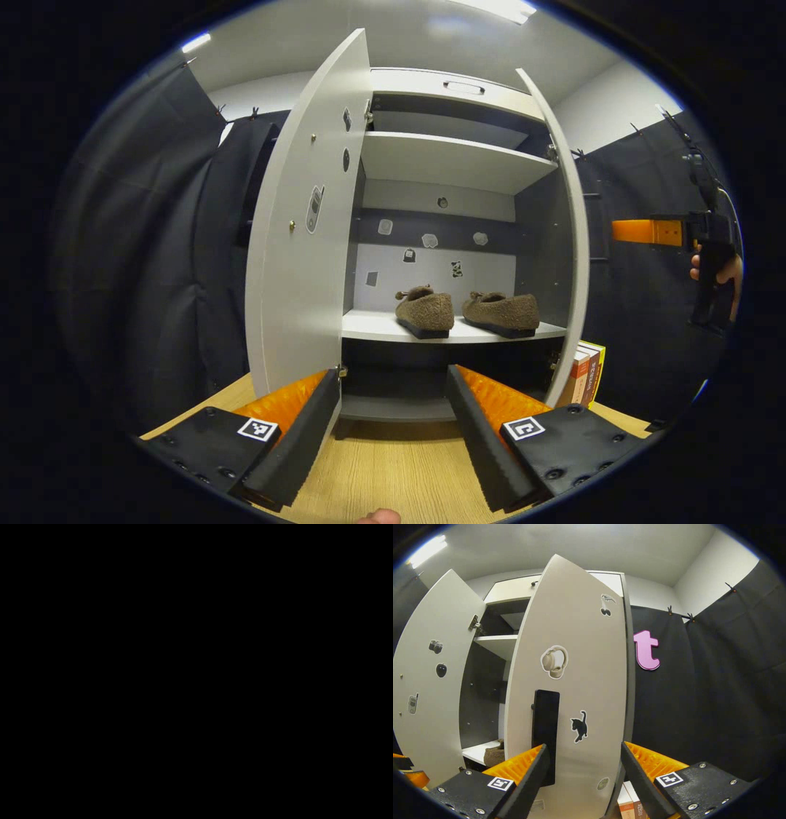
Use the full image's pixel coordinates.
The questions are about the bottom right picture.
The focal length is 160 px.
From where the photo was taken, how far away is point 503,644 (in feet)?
1.483

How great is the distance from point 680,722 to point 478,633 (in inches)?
43.68

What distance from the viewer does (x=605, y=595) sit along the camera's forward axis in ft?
1.122

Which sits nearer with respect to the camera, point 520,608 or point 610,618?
point 610,618

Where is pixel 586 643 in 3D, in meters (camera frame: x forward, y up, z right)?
(0.266, 0.057, -0.004)

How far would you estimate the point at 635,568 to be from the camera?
1579 mm

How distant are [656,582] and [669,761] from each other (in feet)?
8.197

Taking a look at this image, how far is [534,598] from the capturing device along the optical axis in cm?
19.4

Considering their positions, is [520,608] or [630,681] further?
[520,608]

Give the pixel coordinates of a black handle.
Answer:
[545, 735]

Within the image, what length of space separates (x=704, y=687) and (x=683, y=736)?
35.5 cm

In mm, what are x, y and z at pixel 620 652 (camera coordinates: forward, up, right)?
(340, 50, 71)

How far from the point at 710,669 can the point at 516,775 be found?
3.404 ft

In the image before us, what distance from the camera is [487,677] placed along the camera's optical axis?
0.507 metres

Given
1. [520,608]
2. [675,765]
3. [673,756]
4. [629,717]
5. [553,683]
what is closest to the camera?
[675,765]

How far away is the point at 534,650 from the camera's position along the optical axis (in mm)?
190

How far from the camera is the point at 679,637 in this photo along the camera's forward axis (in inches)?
36.74

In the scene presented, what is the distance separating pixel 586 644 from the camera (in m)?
0.263
